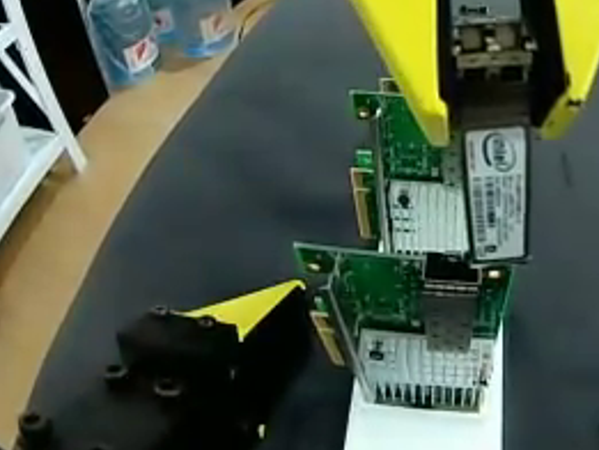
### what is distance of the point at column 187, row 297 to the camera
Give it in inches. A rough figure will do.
It's about 13 inches away.

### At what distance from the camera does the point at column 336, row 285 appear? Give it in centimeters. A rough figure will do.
About 15 centimeters from the camera.

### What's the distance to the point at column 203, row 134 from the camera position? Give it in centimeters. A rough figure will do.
Roughly 43 centimeters.

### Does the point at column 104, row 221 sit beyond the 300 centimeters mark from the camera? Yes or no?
no

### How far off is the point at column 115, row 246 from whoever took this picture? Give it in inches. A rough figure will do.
About 14 inches.

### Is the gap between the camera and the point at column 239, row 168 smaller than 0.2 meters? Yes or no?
no

